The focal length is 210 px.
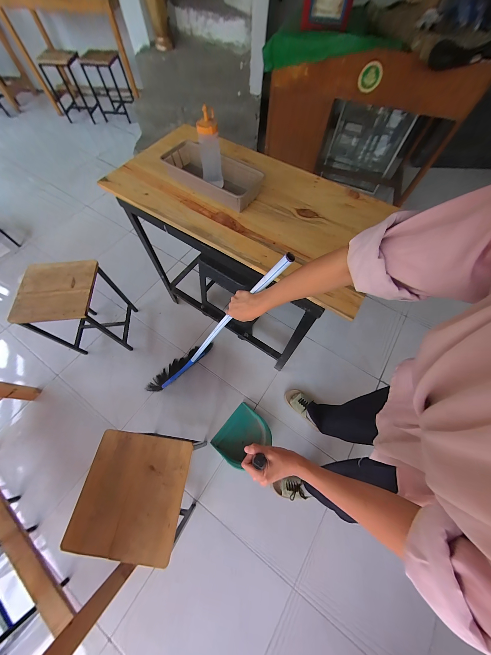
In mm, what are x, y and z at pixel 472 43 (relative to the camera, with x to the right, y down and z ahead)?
(1317, -1644, 1242)

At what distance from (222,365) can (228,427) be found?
31.5cm

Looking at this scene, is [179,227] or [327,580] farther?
[327,580]

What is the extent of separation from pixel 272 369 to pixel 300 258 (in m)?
0.73

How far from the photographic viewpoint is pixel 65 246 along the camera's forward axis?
1615 millimetres

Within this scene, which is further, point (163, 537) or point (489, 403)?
point (163, 537)

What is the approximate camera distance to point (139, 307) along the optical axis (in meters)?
1.31

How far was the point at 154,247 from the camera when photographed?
4.950 ft

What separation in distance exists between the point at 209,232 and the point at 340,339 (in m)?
0.96

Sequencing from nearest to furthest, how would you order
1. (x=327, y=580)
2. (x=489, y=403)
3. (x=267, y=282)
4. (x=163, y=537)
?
(x=489, y=403) < (x=267, y=282) < (x=163, y=537) < (x=327, y=580)

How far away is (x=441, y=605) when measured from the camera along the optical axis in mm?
218

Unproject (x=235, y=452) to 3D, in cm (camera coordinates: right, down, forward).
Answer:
(-4.8, 58.6, 100.3)

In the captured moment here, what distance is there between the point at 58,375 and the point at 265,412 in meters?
1.14

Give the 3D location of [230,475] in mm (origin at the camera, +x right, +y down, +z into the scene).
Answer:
(-79, 754, 1091)

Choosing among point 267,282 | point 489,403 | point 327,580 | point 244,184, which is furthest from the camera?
point 327,580

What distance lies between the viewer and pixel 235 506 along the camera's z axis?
40.01 inches

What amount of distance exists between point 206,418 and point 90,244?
5.269 ft

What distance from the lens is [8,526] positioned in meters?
0.77

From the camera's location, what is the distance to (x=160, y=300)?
1.33m

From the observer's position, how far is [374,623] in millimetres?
852

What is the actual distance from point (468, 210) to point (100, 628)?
1.56 meters

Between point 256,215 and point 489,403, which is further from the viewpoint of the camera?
point 256,215

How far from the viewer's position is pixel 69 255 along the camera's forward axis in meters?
1.62
